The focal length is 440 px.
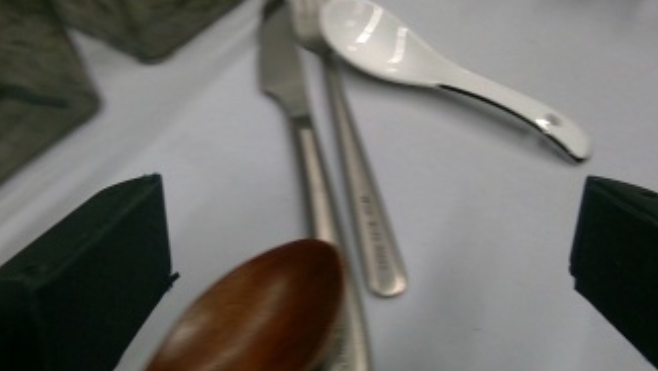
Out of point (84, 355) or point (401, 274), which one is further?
point (401, 274)

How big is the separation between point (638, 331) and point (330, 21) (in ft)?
0.569

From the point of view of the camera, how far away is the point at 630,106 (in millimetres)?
207

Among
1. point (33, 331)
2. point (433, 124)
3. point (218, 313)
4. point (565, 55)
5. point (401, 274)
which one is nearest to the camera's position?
point (33, 331)

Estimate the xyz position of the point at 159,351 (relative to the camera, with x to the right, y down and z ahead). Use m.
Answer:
(-0.046, 0.045, 0.121)

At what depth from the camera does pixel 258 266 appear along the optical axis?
0.133 meters

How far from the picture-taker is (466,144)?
0.624 feet

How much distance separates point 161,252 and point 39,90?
0.125 meters

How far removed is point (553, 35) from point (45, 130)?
25.5 cm

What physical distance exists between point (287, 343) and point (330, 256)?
0.029m

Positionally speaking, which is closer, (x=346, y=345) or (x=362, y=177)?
(x=346, y=345)

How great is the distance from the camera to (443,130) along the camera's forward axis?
0.195 m

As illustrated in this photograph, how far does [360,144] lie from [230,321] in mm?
92

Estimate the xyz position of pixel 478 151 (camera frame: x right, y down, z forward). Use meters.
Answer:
(0.064, -0.015, 0.188)

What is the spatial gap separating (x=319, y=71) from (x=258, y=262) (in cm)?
11.4

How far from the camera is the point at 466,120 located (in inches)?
7.83

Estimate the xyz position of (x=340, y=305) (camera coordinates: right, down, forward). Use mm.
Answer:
(3, 35, 130)

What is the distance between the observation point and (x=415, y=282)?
15.3cm

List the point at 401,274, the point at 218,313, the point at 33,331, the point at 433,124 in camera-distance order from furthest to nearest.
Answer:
the point at 433,124, the point at 401,274, the point at 218,313, the point at 33,331

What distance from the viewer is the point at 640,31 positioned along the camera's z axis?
244mm

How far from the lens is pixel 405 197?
173 mm

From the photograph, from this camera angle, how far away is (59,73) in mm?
171

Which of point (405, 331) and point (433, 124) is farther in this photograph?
point (433, 124)
